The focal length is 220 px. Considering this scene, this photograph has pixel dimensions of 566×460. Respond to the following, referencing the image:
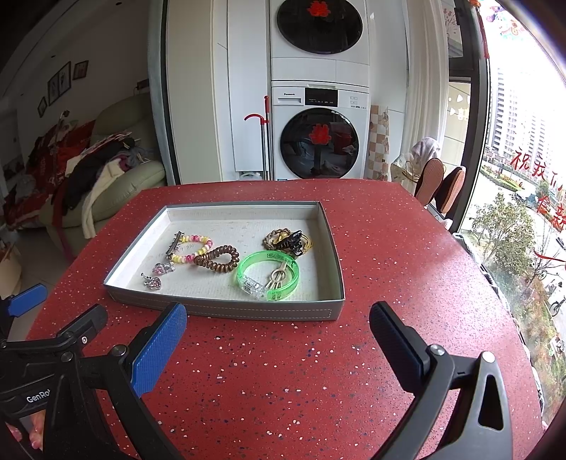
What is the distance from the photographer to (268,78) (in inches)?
40.27

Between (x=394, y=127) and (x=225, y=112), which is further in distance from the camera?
(x=394, y=127)

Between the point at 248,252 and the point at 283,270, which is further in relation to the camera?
the point at 248,252

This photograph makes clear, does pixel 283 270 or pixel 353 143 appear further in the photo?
pixel 353 143

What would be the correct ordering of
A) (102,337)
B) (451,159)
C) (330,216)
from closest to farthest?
(102,337)
(330,216)
(451,159)

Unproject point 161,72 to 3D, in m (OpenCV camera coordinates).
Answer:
(-0.605, -0.890, 0.759)

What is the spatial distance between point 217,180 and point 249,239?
3.014ft

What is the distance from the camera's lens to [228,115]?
45.64 inches

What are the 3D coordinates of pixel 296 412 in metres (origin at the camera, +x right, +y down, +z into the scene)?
(0.017, 0.143, 0.140)

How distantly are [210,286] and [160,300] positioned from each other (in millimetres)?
66

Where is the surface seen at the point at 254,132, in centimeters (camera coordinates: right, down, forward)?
(-14.2, -68.7, 124.8)

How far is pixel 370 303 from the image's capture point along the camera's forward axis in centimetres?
23.1

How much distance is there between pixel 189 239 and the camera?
1.069ft

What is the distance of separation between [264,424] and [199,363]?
0.281 ft

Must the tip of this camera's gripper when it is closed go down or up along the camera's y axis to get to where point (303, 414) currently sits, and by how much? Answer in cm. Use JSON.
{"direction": "down", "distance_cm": 10.7}

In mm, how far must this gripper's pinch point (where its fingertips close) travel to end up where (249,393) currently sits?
103

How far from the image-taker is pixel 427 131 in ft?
2.866

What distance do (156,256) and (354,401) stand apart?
32.2 cm

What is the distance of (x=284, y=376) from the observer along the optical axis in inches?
6.69

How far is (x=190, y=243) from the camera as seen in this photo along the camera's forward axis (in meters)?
0.327

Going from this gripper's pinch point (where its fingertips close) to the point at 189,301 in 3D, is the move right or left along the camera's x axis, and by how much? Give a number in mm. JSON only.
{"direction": "left", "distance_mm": 89}

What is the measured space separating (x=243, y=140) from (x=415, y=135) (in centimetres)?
106.4

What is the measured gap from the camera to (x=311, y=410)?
0.463ft

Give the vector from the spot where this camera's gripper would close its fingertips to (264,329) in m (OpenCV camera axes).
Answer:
(-0.014, 0.054, 0.083)

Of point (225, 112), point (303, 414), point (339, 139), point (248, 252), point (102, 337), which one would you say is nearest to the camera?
point (303, 414)

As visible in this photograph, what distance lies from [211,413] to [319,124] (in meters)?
1.353

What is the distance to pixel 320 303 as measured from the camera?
0.196 meters
